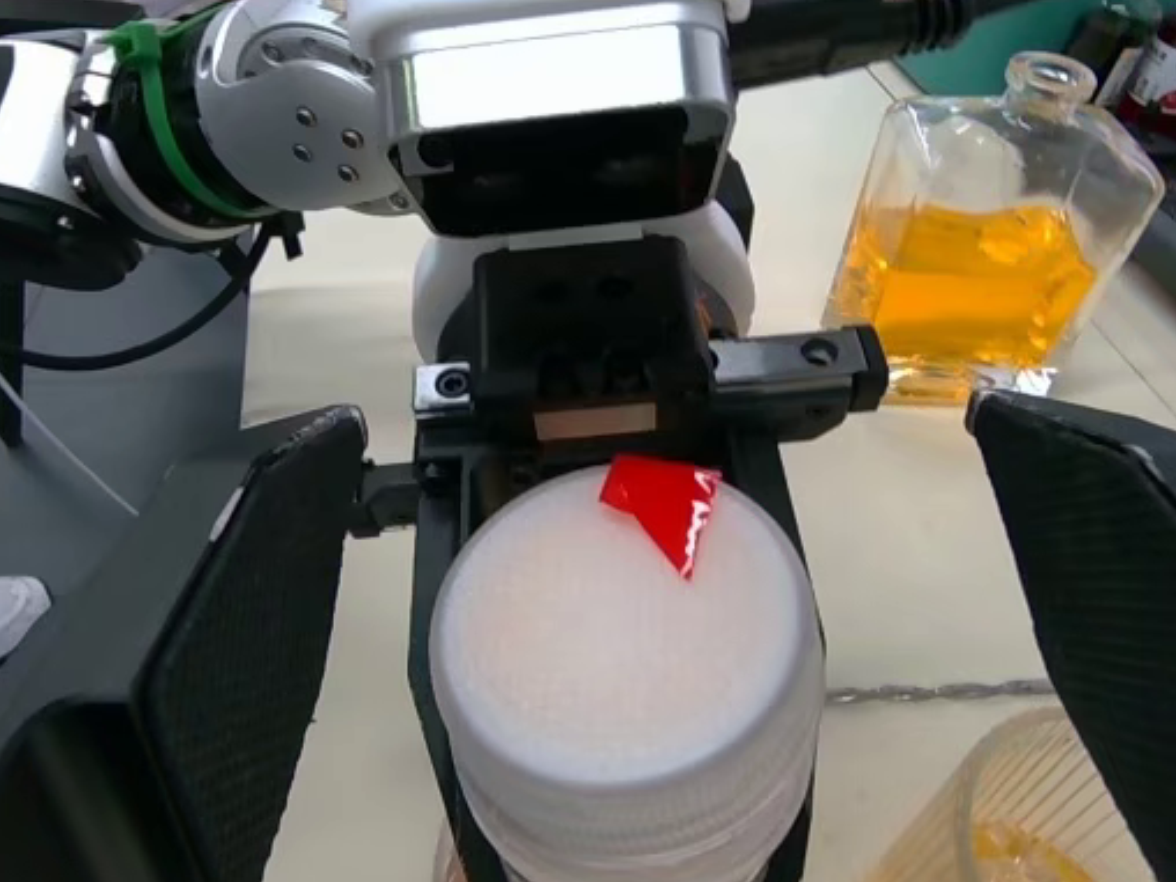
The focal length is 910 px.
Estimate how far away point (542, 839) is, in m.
0.083
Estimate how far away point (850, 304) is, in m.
0.385
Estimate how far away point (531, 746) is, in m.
0.079
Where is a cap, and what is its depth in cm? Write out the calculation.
Position in the image: (633, 707)
Edges: (436, 692), (822, 692)
Apparent size = 822 - 436 = 386 px
True size: about 3.7 cm
Depth = focal length * true size / apparent size = 910 * 3.7 / 386 = 8.7 cm
